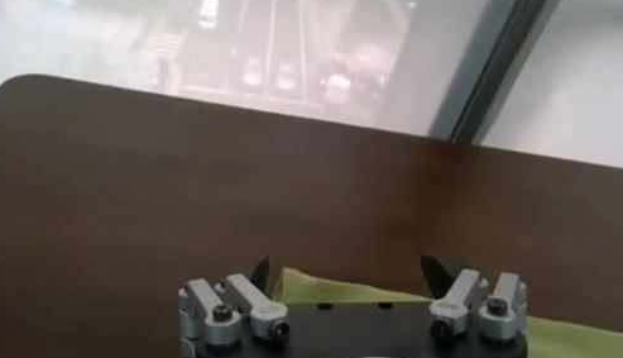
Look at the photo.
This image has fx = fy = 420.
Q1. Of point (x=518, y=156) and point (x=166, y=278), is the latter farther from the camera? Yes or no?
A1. no

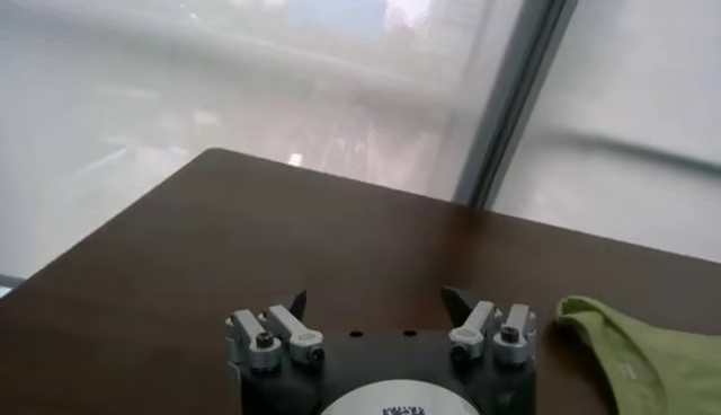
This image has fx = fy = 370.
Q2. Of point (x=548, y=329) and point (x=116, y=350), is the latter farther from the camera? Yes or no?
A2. no

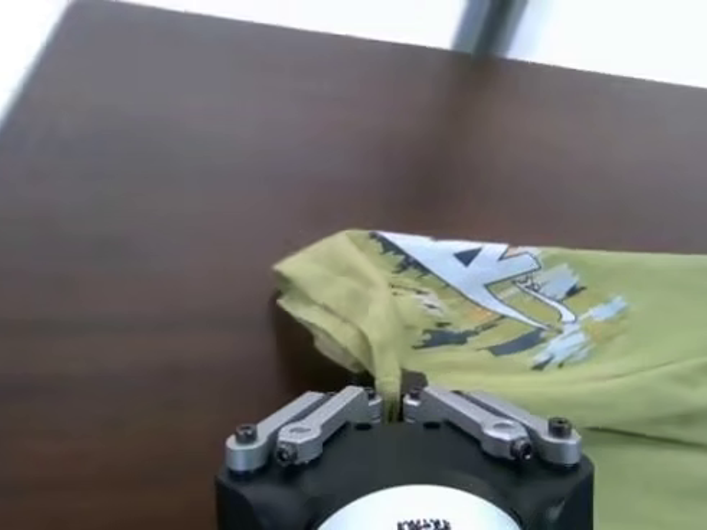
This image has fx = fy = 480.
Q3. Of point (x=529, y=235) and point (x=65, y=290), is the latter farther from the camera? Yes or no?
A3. no

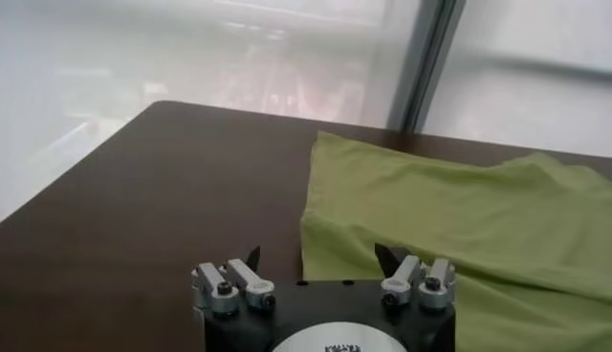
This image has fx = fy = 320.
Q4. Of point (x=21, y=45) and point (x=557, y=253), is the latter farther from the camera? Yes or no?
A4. no

